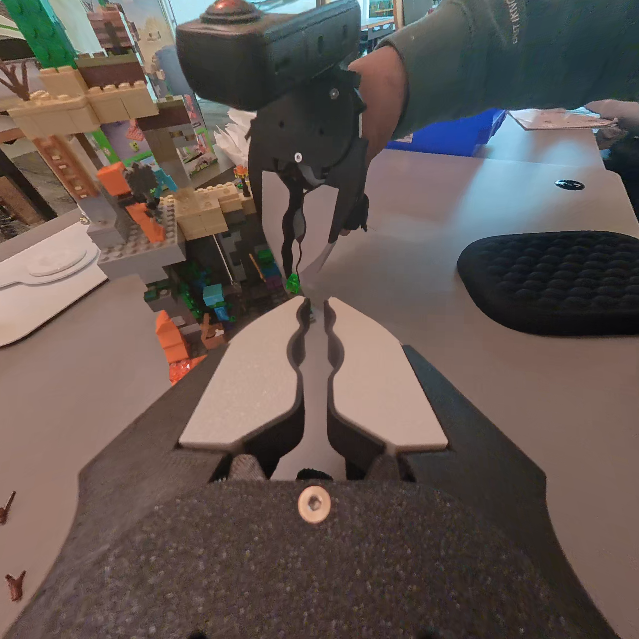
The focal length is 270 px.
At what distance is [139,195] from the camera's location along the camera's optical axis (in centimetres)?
15.2

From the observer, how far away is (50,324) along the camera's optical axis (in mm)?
271

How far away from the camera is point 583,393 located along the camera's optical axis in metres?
0.189

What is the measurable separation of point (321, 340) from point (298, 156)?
0.142 m

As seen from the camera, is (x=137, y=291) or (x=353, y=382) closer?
(x=353, y=382)

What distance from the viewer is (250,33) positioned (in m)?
0.098

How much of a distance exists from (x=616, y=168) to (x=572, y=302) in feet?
1.999

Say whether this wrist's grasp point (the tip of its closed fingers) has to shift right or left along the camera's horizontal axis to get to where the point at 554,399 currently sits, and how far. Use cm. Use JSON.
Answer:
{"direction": "right", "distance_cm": 16.6}

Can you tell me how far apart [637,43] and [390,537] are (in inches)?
13.19

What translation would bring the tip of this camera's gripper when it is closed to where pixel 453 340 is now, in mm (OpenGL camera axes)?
(115, -27, -83)

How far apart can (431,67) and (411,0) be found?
887 mm

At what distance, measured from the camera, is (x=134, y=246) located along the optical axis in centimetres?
17.4

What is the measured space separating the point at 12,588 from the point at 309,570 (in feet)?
0.693

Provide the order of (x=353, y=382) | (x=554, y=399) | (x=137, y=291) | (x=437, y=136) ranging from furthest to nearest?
1. (x=437, y=136)
2. (x=137, y=291)
3. (x=554, y=399)
4. (x=353, y=382)

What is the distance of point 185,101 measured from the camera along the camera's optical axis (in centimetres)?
47.1

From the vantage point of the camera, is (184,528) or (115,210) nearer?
(184,528)

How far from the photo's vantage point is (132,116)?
0.160m

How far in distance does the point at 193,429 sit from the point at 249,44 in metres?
0.134

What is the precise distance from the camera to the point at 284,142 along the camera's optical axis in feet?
0.619

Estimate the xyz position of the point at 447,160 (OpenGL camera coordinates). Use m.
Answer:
(0.227, 0.282, -0.476)

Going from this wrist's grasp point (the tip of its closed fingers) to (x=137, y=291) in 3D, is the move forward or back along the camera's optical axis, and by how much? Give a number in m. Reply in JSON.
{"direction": "forward", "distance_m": 0.153}

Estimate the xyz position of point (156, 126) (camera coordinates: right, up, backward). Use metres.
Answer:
(-0.109, 0.129, -0.179)

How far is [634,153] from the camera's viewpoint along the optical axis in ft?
1.781

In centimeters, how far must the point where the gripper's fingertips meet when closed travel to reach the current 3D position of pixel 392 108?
17.3

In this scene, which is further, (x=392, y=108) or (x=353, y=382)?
(x=392, y=108)

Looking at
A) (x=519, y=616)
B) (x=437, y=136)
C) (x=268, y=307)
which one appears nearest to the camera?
(x=519, y=616)

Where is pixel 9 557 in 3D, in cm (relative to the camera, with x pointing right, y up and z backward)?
(-17.4, -13.3, -15.0)
